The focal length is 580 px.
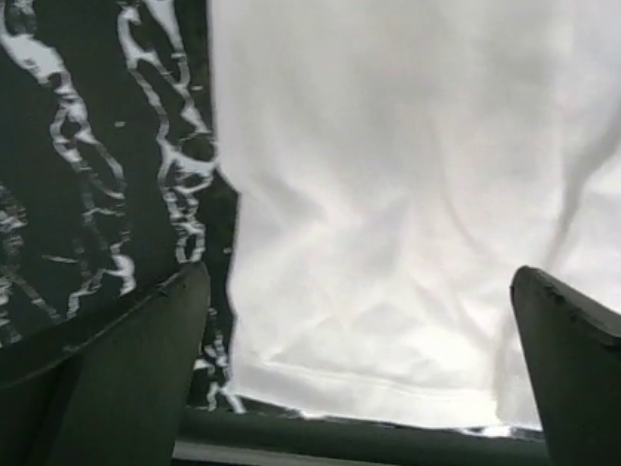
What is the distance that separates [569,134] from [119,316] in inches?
6.84

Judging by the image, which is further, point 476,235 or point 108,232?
point 108,232

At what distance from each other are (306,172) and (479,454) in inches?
6.37

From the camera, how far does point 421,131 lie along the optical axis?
0.222 meters

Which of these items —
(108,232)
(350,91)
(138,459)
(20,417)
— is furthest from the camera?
(108,232)

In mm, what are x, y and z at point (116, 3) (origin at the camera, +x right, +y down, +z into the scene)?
(-76, -90, 231)

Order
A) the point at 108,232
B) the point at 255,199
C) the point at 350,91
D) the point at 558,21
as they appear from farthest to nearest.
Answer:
the point at 108,232, the point at 255,199, the point at 350,91, the point at 558,21

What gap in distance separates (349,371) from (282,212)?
0.257ft

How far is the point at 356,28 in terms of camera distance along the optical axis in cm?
21.3

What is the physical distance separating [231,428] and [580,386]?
232mm

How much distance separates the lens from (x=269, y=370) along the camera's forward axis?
28.4cm

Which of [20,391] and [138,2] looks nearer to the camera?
[20,391]

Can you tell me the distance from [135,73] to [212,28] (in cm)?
3.9

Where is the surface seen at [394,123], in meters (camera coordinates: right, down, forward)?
(0.033, -0.043, 0.223)

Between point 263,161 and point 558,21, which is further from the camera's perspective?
point 263,161

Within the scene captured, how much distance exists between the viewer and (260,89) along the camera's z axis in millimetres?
231

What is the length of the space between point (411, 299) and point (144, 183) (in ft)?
0.415

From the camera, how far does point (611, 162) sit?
208mm

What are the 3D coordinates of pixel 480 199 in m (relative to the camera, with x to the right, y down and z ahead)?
(0.069, -0.013, 0.227)

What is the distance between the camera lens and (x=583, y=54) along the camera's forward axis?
0.643 ft

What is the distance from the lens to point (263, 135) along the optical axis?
0.238 m

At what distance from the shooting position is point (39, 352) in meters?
0.093

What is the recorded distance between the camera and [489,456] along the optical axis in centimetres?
27.6
